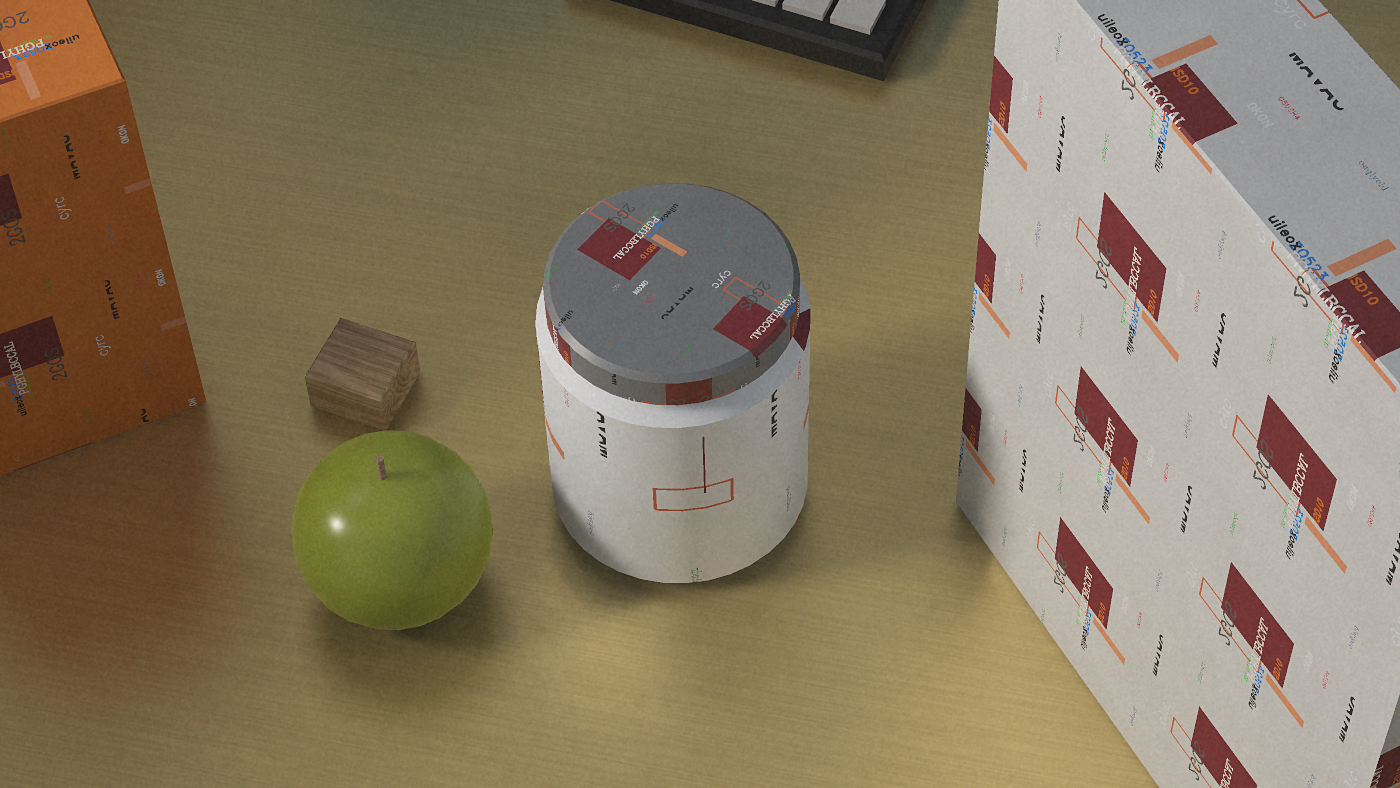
**What distance is the block @ (362,374) from the camera at? Report lengths in inches.**
Estimated at 40.4 inches.

**What distance is the jar @ (675,382) from the camera at? Report lengths in inches.**
Estimated at 35.7 inches.

**What distance is the surface at (1357,15) from the camera at? Report lengths in inches.**
Estimated at 45.0 inches.

**What distance is the surface at (747,479) from the camera at? Report lengths in inches.**
Estimated at 37.5 inches.

